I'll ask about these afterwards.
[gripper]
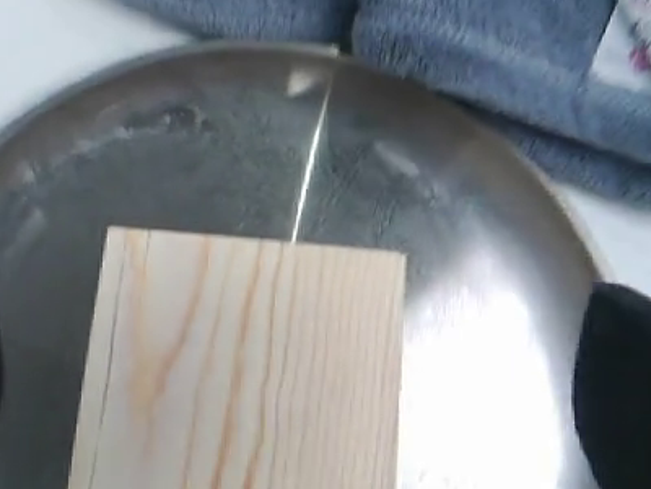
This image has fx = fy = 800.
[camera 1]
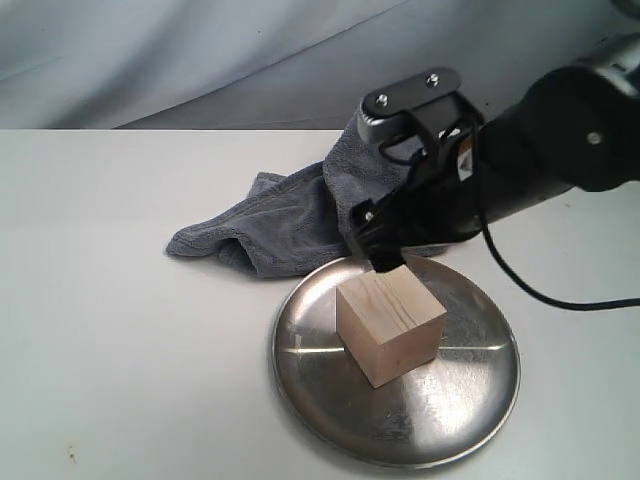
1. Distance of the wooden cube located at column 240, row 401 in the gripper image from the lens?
0.198 m, roughly.
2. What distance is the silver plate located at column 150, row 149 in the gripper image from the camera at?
Approximately 0.285 m.
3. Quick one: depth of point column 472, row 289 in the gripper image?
Depth: 0.291 m.
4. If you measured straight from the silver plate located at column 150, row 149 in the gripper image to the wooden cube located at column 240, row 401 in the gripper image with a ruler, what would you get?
~0.120 m
